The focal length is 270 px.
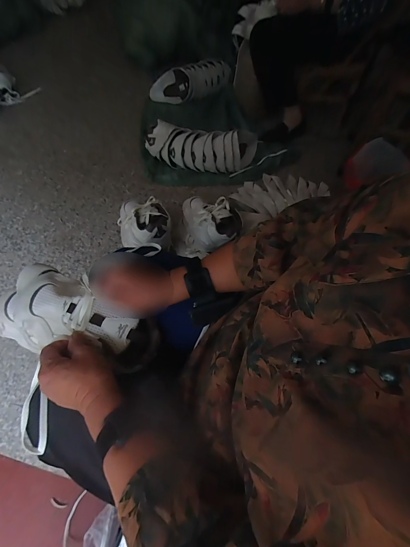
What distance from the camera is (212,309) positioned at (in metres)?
0.398

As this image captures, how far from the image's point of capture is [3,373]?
791mm

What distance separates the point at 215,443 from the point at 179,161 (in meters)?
1.085

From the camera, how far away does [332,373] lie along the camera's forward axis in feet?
0.689

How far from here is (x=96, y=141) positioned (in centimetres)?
129.0

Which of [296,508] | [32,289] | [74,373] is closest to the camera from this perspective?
[296,508]

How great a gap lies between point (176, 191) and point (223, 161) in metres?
0.231

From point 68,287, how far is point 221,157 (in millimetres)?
891

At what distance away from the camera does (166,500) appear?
235mm

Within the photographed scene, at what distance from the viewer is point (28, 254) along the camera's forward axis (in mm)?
978

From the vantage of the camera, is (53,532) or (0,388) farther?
(0,388)

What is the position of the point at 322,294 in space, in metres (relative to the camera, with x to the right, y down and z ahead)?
(0.093, 0.017, 0.216)

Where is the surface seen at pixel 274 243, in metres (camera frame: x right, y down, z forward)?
(0.086, -0.037, 0.338)

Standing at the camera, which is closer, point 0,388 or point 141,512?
point 141,512

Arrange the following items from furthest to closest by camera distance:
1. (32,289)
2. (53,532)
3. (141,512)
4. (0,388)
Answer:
1. (0,388)
2. (53,532)
3. (32,289)
4. (141,512)

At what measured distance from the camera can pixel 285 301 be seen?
245mm

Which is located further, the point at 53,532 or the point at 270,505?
the point at 53,532

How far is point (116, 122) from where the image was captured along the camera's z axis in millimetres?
1374

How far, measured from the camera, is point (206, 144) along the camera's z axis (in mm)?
1105

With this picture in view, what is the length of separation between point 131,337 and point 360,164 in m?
1.086

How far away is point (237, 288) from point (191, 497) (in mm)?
238

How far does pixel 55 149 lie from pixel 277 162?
1.027 m

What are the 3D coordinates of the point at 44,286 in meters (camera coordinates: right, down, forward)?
(-0.238, 0.019, 0.407)
